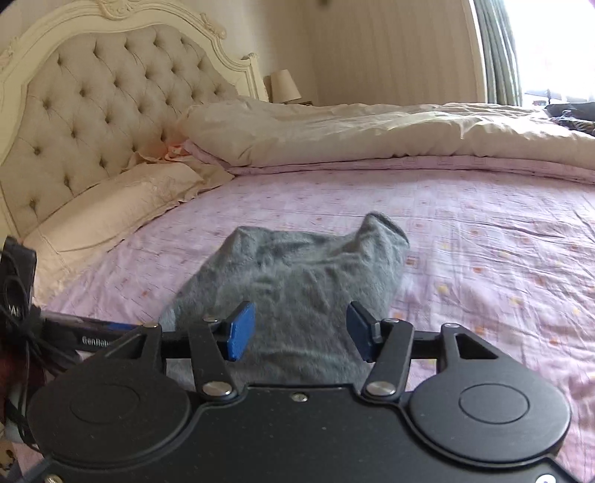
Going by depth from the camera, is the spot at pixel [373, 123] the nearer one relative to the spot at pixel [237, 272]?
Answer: No.
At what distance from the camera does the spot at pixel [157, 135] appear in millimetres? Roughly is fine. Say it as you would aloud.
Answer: One thousand six millimetres.
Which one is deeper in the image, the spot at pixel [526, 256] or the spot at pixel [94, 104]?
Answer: The spot at pixel [94, 104].
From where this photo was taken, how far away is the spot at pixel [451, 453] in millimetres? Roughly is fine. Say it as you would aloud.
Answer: Thirty-four millimetres.
